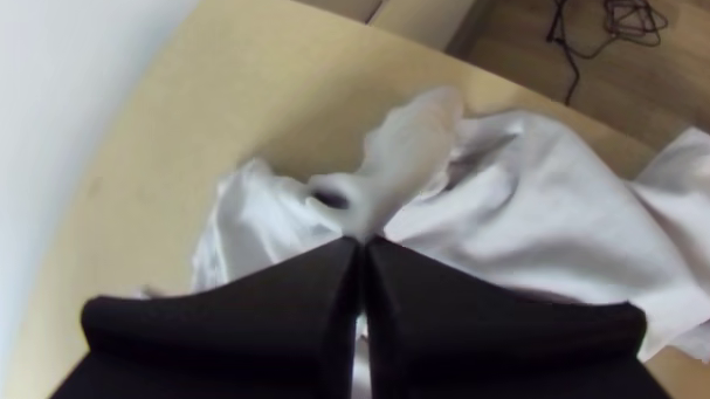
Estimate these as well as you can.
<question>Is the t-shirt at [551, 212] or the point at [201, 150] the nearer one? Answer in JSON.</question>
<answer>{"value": "t-shirt at [551, 212]"}</answer>
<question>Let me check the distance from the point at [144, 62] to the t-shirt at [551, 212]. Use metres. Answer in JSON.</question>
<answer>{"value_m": 0.523}</answer>
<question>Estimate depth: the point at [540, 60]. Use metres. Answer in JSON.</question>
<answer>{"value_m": 1.104}</answer>
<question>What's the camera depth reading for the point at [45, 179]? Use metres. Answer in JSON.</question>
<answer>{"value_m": 0.437}</answer>
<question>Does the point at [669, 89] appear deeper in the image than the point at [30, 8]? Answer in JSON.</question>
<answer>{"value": true}</answer>
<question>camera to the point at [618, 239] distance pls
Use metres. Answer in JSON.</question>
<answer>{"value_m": 0.170}</answer>
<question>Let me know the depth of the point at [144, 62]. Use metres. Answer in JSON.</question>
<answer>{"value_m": 0.478}</answer>
